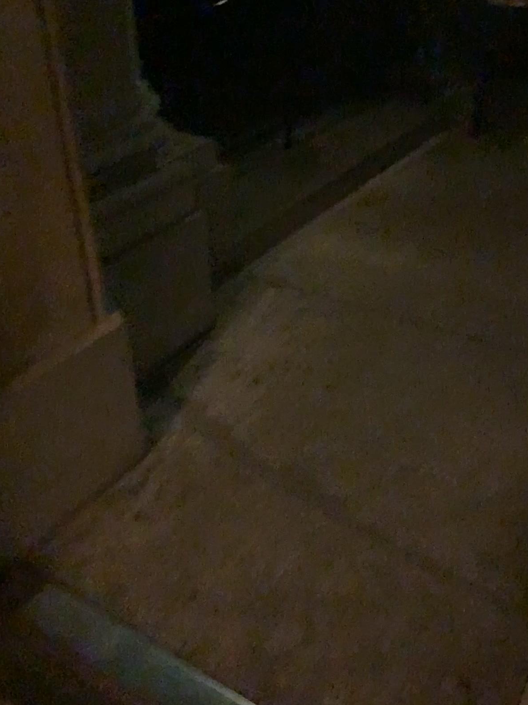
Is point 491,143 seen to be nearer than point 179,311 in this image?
No

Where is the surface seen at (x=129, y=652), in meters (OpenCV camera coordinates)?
(-0.30, 0.66, 1.57)

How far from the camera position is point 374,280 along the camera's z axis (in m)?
3.07

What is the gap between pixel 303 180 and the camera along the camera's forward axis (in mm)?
3771

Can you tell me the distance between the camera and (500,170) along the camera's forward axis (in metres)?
4.26

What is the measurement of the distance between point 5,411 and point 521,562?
129 cm

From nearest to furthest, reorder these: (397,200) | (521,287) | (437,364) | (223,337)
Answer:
(437,364)
(223,337)
(521,287)
(397,200)

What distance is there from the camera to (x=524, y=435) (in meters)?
2.20

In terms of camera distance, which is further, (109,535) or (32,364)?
(109,535)

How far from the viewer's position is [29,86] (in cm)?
148

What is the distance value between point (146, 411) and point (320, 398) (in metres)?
0.58

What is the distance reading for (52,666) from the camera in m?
1.55

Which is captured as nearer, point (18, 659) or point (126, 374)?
point (18, 659)

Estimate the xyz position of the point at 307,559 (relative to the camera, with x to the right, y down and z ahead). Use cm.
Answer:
(11, 52, 180)

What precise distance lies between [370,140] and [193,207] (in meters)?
2.13

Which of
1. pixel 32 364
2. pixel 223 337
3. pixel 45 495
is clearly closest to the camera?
pixel 32 364

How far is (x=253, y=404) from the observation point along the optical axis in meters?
2.36

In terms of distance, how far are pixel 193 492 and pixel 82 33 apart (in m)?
1.32

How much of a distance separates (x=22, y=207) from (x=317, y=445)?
111 cm

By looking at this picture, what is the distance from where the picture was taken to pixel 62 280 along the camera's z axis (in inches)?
66.9

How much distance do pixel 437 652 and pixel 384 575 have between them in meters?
0.24

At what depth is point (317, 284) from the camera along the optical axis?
305cm

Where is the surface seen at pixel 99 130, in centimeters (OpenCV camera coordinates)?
(-48, -65, 210)
